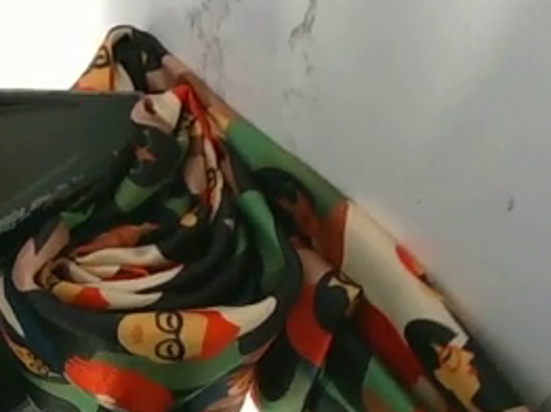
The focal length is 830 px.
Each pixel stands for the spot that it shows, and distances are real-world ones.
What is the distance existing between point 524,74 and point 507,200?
15 mm

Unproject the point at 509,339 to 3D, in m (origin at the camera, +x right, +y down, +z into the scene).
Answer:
(0.029, 0.017, 0.107)

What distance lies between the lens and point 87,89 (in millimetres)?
151

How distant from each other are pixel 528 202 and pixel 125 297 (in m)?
0.059

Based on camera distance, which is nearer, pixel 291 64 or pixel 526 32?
pixel 526 32

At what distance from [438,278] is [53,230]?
59 mm

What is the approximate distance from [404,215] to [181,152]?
0.041 m

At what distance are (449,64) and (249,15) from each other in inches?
1.49

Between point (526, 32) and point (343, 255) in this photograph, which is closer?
point (526, 32)

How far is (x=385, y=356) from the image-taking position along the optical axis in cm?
12.2

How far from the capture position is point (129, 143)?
0.436 feet

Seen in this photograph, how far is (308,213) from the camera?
0.129 metres

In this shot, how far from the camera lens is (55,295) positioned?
122mm

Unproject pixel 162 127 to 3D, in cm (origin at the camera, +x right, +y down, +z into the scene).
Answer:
(-1.9, -1.3, 13.7)

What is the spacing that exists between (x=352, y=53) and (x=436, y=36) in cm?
1.5

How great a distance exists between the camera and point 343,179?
4.78 inches

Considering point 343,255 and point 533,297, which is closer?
point 533,297

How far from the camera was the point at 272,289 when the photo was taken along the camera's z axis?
0.128 metres

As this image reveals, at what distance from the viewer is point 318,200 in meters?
0.126

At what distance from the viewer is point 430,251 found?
113mm

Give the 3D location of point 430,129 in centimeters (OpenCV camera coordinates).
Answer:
(1.8, -0.9, 10.3)
